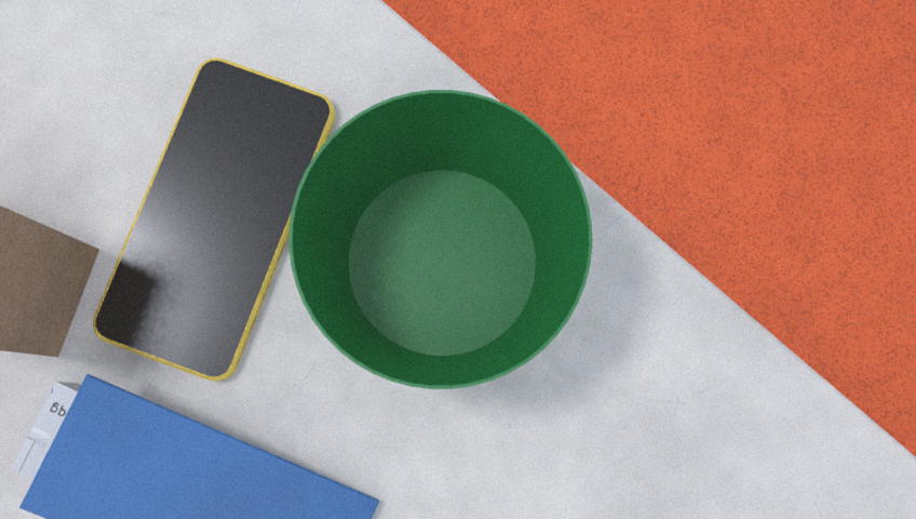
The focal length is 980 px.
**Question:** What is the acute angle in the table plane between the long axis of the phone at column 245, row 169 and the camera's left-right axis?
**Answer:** 70°.

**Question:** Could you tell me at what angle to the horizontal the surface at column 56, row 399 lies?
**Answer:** 0°.

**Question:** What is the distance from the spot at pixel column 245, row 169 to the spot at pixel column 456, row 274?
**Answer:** 12 cm.

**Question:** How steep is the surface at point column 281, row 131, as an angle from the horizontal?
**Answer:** 0°.

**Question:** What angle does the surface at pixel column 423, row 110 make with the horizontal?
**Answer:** 80°.

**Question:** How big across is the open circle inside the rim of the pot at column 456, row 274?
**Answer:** 13 cm.

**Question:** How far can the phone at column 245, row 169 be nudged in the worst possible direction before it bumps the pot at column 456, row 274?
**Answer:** 3 cm.

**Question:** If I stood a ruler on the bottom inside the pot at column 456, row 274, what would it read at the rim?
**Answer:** 8 cm.

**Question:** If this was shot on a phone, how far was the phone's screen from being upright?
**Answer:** 82°.

